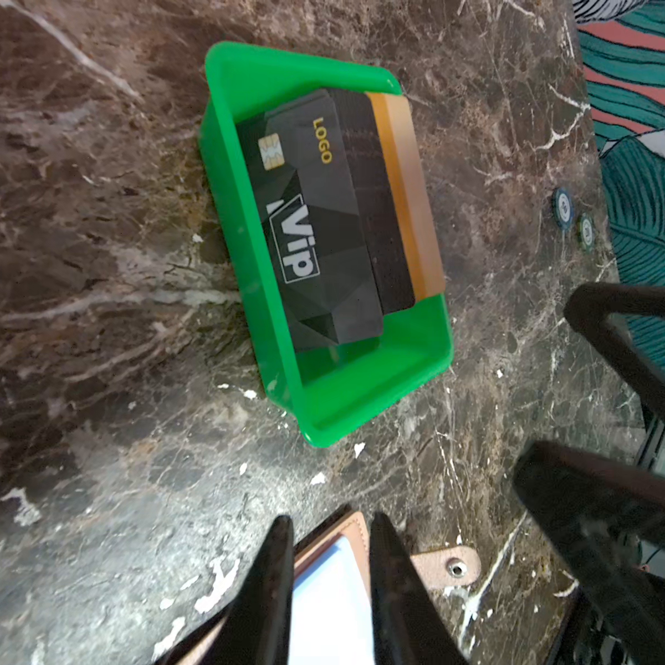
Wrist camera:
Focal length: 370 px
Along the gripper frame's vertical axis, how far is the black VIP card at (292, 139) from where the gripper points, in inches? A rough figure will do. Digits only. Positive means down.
-3
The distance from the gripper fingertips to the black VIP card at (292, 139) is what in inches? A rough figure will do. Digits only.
5
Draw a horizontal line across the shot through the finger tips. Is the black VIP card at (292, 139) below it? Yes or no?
no
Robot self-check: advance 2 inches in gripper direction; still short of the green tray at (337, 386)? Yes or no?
yes
